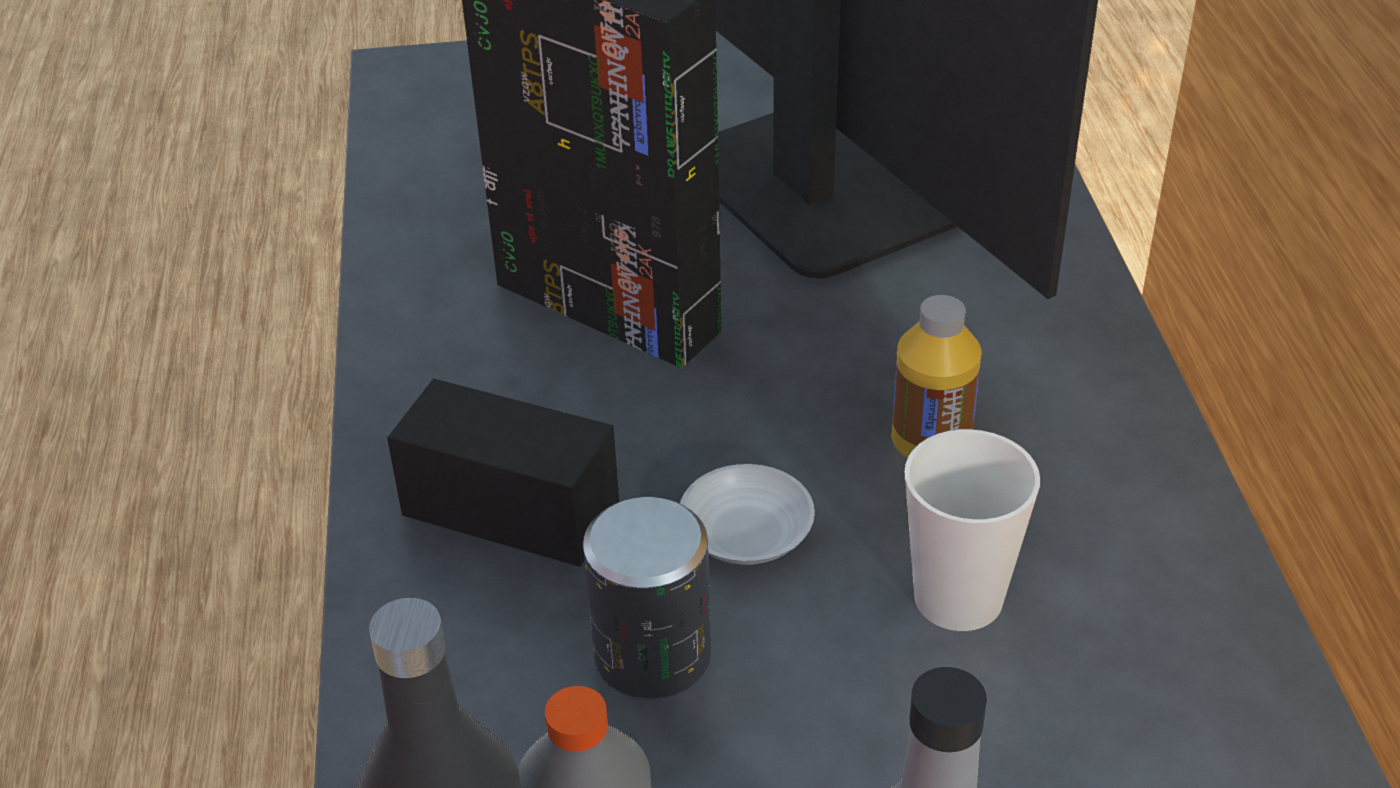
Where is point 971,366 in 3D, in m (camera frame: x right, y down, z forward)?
(0.184, -0.019, 1.189)

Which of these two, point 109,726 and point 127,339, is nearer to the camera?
point 109,726

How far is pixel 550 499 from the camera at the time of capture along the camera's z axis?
1138 millimetres

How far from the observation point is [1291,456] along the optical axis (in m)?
1.65

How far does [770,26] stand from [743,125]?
0.12 meters

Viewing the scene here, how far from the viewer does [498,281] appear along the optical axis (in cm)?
139.9

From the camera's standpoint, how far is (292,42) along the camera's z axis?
3242 mm

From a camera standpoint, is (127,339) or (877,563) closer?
(877,563)

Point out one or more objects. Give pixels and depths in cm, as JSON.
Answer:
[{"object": "can", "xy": [648, 596], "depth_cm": 101.9}, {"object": "bowl", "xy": [750, 512], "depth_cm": 120.1}]

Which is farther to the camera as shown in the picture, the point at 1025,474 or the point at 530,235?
the point at 530,235

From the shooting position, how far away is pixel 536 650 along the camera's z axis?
111.8cm

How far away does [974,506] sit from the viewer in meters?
1.13

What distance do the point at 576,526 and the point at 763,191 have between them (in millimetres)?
440

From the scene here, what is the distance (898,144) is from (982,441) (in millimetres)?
338

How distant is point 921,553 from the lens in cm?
108.8

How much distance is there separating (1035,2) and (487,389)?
0.48m

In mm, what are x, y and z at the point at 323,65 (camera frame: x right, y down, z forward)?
(-682, -595, 3178)

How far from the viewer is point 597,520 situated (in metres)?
1.05
